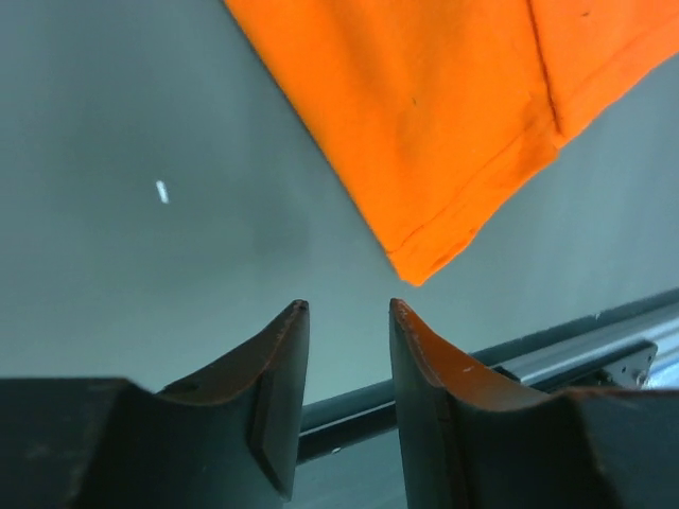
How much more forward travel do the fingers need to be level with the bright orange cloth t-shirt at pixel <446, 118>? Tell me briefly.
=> About 0.081 meters, forward only.
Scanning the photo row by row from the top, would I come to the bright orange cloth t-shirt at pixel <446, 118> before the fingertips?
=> Yes.
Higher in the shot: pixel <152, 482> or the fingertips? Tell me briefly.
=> In the shot, the fingertips appear higher than pixel <152, 482>.
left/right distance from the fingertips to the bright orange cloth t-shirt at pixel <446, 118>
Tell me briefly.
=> About 0.042 meters right, I think.
